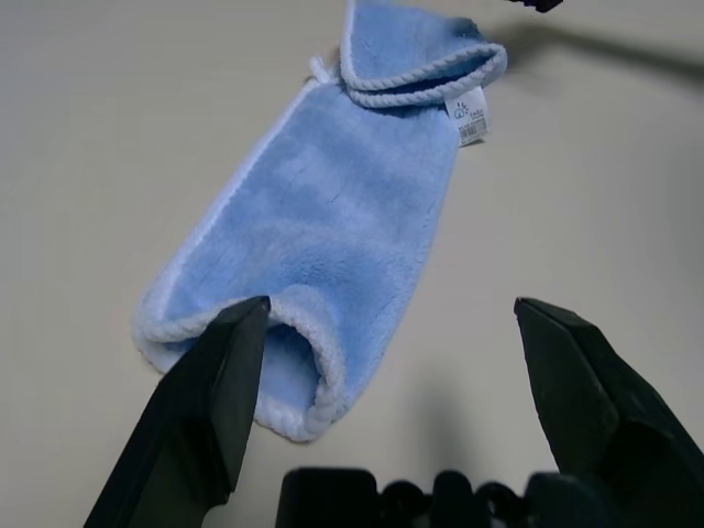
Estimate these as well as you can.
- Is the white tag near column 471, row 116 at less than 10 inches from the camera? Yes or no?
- Yes
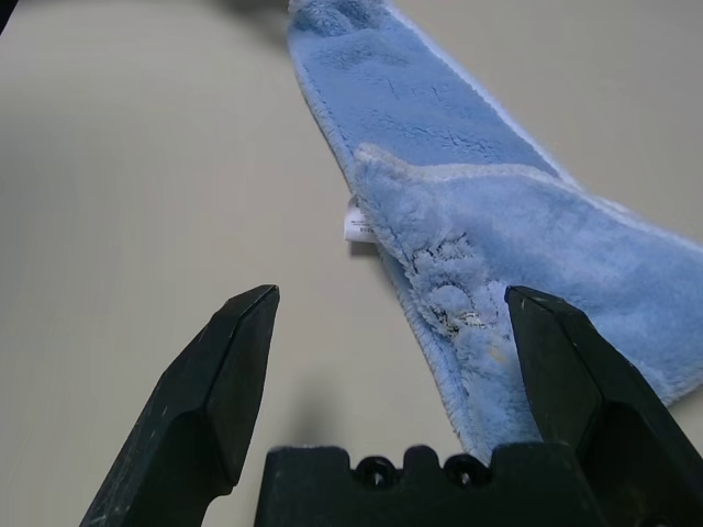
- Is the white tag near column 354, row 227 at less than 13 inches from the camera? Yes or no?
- Yes
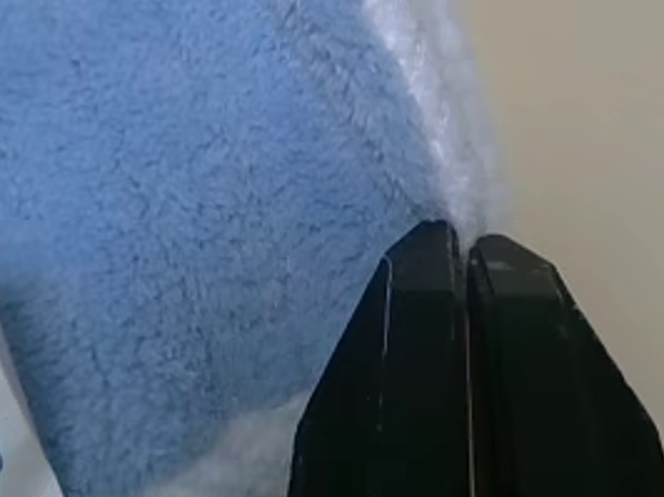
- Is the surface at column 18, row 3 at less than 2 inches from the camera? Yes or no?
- No
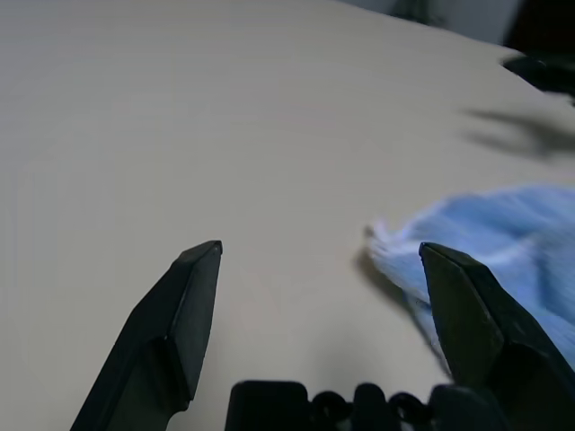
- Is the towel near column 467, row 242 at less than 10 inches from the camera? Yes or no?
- Yes
